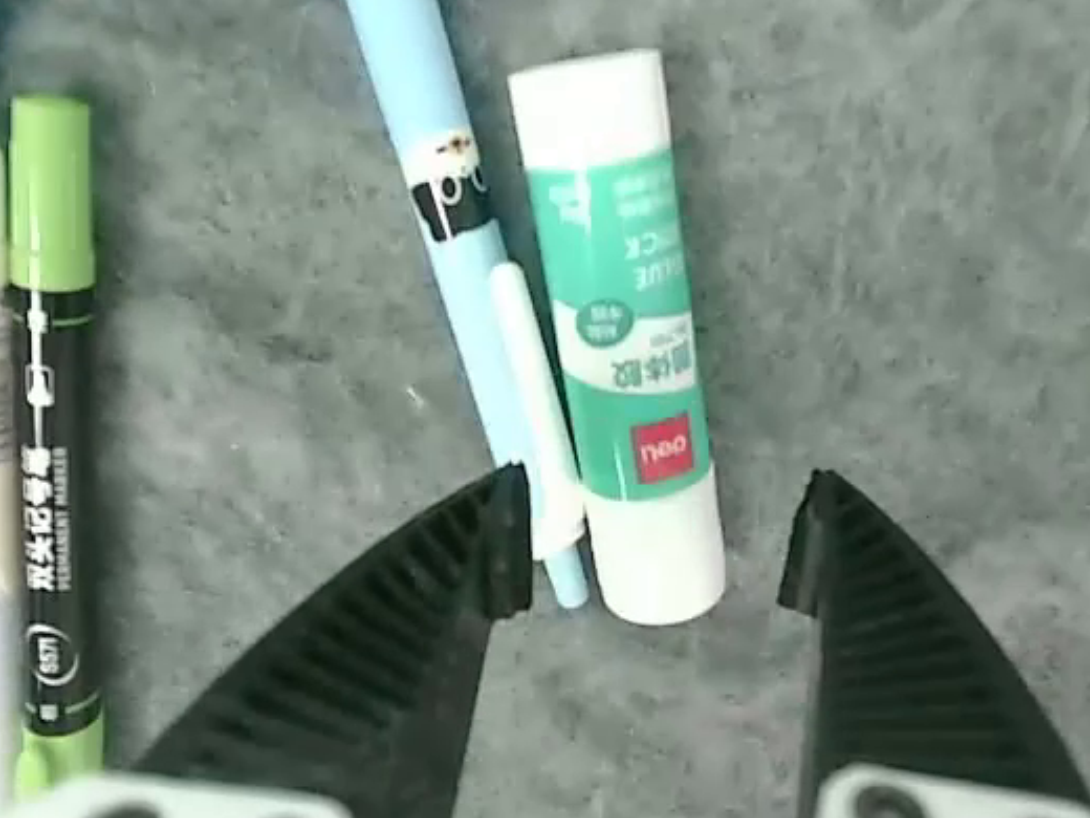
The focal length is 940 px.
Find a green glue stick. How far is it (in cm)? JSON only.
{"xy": [594, 118], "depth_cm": 12.2}
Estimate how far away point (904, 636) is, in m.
0.097
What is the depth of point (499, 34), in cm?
12.9
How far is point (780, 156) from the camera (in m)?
0.135
